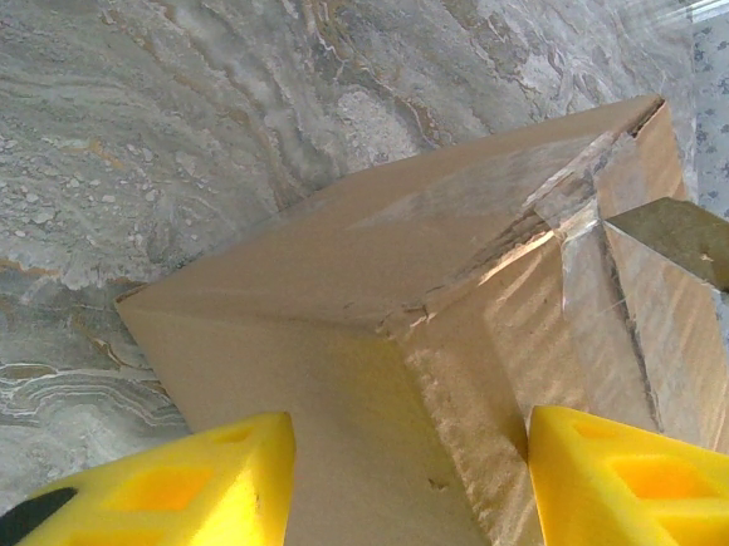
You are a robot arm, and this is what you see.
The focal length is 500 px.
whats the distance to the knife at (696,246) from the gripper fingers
approx 66 mm
